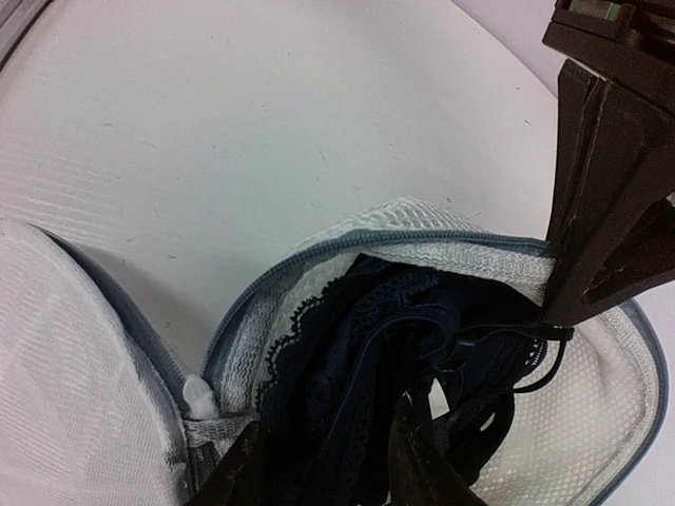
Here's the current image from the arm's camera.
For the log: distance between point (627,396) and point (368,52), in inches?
12.1 in

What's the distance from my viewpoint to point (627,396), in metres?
0.117 m

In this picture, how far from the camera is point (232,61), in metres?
0.209 m

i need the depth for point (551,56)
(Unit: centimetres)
47.6 cm

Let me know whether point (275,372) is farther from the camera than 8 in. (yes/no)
no

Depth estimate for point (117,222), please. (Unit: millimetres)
156 mm

